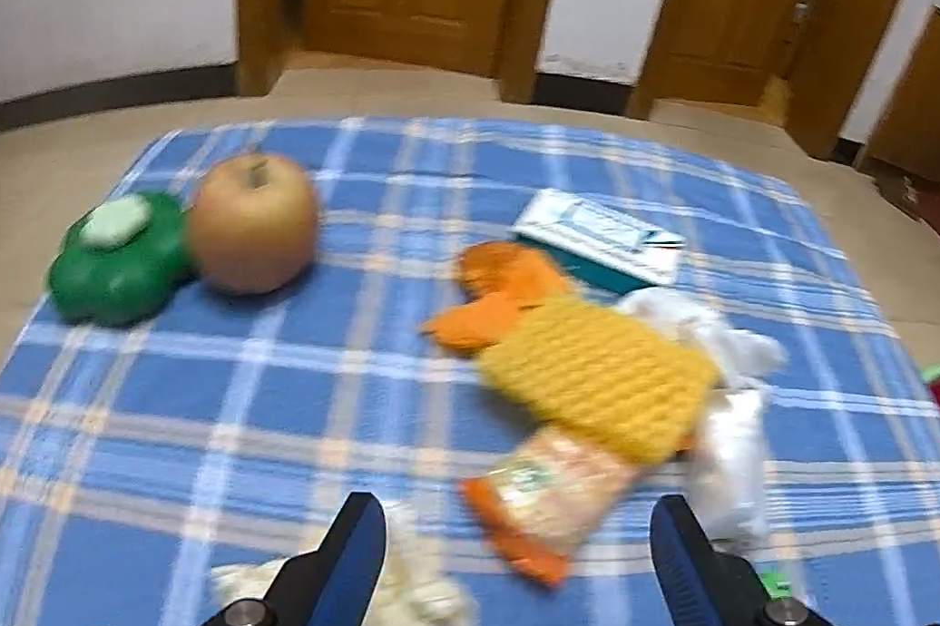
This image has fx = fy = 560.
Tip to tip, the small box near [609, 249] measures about 9.2 cm.
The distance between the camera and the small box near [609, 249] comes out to 29.6 cm.
